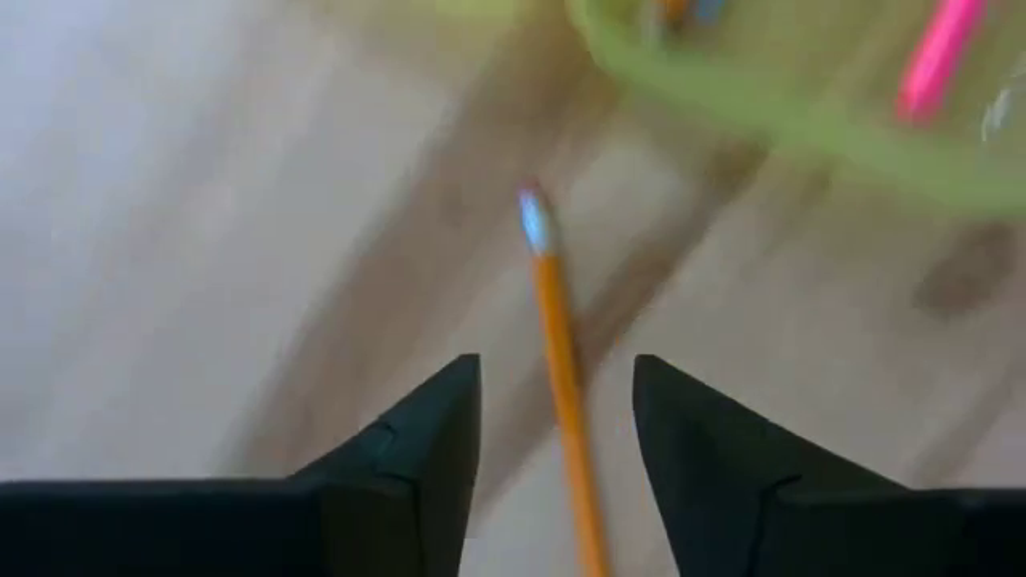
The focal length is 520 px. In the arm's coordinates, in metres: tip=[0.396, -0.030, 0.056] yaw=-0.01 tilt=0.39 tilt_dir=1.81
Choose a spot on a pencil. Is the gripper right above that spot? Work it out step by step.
Pencil: pixel (550, 289)
Going straight down, the gripper lands at: (567, 359)
Gap right in the image ≈ -0.005 m
Gap up in the image ≈ 0.022 m
Image right, in the arm's axes = (cos(yaw), sin(yaw)) = (cos(-0.01), sin(-0.01)) = (1.000, -0.010)
Image up, in the arm's axes = (-sin(yaw), cos(yaw)) = (0.010, 1.000)
Move = gap right × image right + gap up × image up = -0.005 × (1.000, -0.010) + 0.022 × (0.010, 1.000) = (-0.005, 0.022) m
New position = tip + move = (0.396, -0.030) + (-0.005, 0.022) = (0.391, -0.008) m
Length of the move = √((-0.005)² + 0.022²) = 0.023 m
Lined up (within 0.02 m)? 0.023 ≥ 0.02, so no
